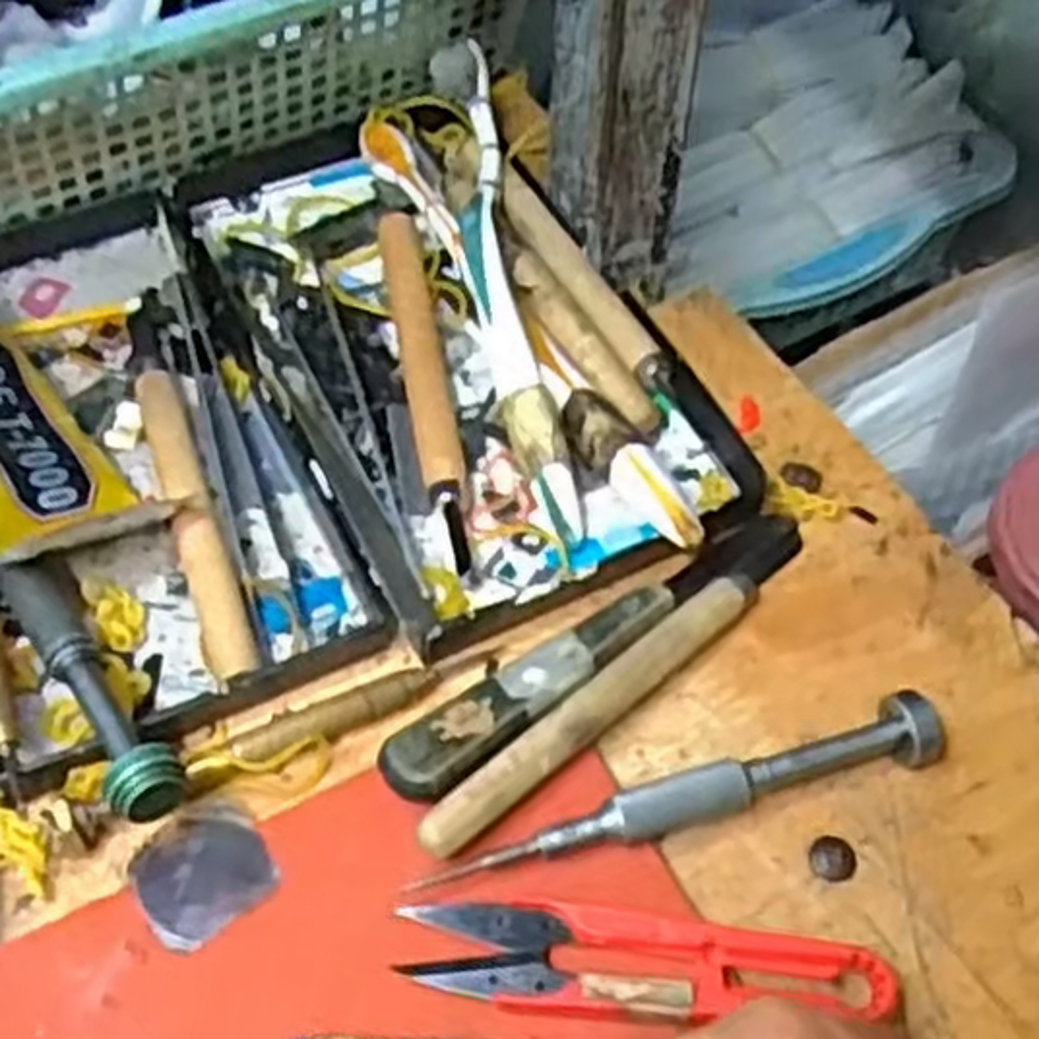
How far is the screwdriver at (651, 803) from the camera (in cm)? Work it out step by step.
Edges: (410, 888), (929, 699)
Real span across the view ≈ 12.6 cm
Apparent span = √((929 - 410)² + (888 - 699)²) = 552 px
Focal length ≈ 1390 px
Distance = focal length · real span / apparent span = 1390 · 12.6 / 552 = 31.7 cm
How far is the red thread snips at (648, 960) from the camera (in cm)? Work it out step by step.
Edges: (402, 963), (900, 1007)
Real span across the view ≈ 10.7 cm
Apparent span = √((900 - 402)² + (1007 - 963)²) = 500 px
Distance = focal length · real span / apparent span = 1390 · 10.7 / 500 = 29.7 cm
